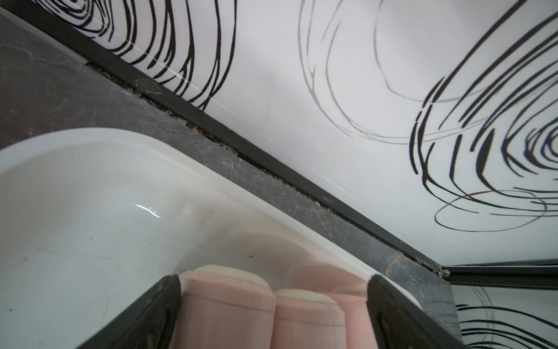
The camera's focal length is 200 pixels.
Still short of the smooth white tray at pixel <120, 196> after the jaws advance 3 cm straight ahead?
Yes

Say whether I should move up or down, in my camera's view, to point at the smooth white tray at pixel <120, 196>.
Up

distance left right from fingers to the smooth white tray at pixel <120, 196>?
Left: 11.1 cm

